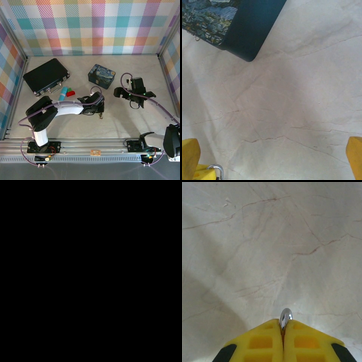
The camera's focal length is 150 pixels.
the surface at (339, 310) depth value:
146 mm
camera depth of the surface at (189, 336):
95 mm
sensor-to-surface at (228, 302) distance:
103 mm
